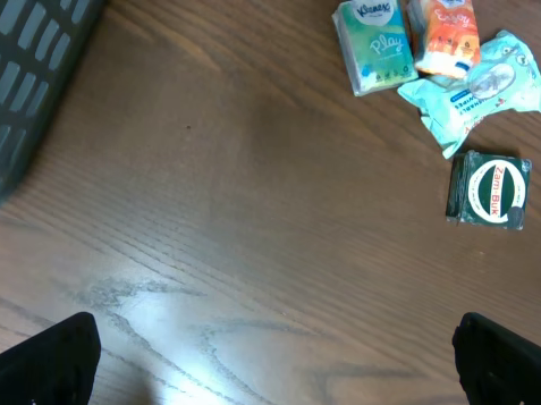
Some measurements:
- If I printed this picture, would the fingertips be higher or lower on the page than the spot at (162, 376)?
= Higher
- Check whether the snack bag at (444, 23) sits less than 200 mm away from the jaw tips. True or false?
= False
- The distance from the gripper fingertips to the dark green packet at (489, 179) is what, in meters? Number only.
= 0.301
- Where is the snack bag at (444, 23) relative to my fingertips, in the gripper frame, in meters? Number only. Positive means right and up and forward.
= (0.134, 0.074, 0.252)
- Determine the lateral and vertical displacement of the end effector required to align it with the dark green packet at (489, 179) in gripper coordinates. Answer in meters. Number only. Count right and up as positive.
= (0.190, -0.050)
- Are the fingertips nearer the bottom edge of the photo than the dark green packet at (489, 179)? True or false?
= True
